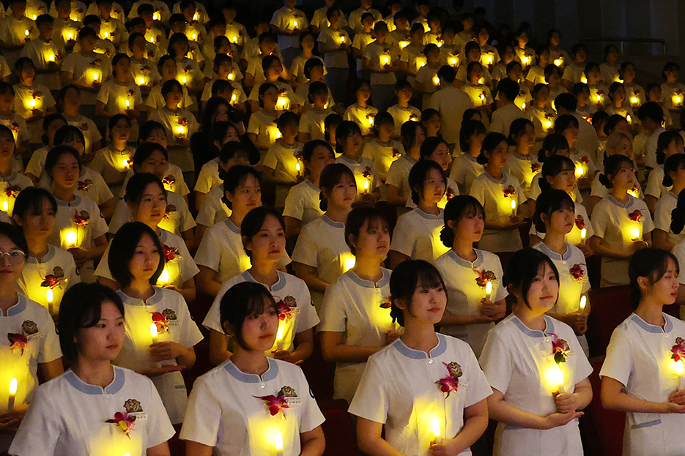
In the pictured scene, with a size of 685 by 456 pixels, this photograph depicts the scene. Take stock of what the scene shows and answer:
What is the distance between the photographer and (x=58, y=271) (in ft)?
14.0

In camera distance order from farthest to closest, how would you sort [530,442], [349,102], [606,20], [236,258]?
[606,20], [349,102], [236,258], [530,442]

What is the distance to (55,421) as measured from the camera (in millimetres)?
2593

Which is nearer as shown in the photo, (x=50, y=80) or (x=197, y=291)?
(x=197, y=291)

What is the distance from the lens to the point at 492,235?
592cm

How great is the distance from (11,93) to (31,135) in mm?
678

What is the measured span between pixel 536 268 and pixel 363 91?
490 cm

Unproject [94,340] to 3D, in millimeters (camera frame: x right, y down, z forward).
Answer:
(-673, 306, 2658)

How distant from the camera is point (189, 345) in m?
3.68

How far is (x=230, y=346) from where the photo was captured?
367 cm

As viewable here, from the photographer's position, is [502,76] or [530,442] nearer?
[530,442]

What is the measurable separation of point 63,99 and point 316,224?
11.7 feet

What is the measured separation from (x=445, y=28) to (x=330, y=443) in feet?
26.7

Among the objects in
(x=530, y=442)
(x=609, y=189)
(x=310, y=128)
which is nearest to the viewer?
(x=530, y=442)

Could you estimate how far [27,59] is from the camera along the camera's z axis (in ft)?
26.4

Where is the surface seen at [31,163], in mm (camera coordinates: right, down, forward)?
(-2110, -437, 6648)

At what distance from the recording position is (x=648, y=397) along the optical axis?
3.35 metres

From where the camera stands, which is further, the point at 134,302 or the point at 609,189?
the point at 609,189

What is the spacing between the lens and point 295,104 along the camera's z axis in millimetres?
8490

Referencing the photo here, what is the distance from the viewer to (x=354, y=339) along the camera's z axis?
12.4ft

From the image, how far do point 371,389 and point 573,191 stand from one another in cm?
343

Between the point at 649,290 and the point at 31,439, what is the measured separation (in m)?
2.13

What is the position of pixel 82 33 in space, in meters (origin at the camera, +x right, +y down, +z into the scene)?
(-2.32, -1.74, 8.71)
